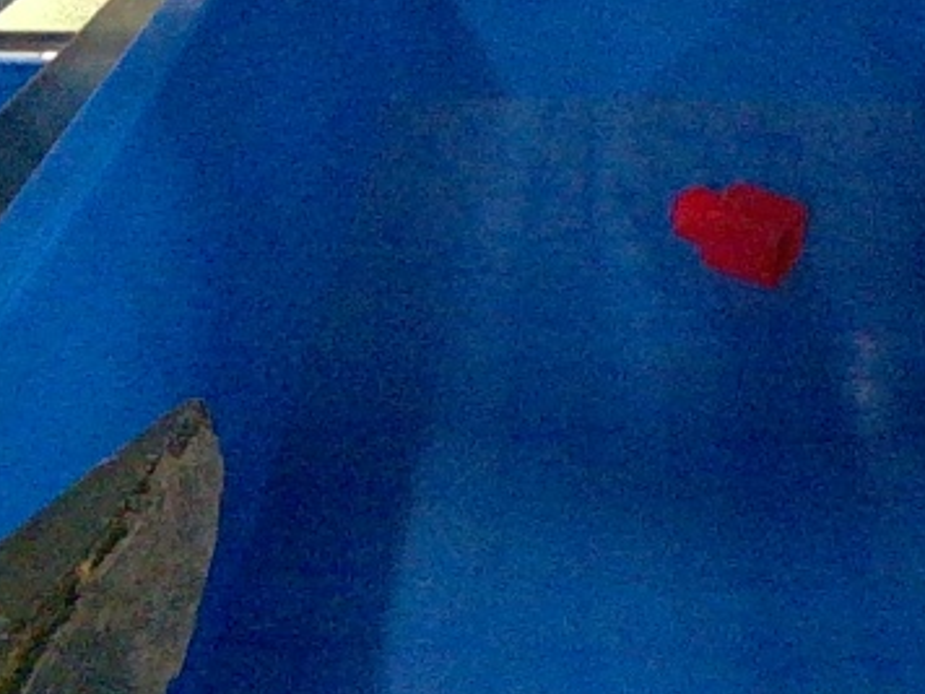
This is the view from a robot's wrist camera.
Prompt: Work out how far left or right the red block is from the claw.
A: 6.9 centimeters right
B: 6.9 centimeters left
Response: A: 6.9 centimeters right

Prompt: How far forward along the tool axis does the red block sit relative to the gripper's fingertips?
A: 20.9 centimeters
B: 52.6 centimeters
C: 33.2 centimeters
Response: C: 33.2 centimeters

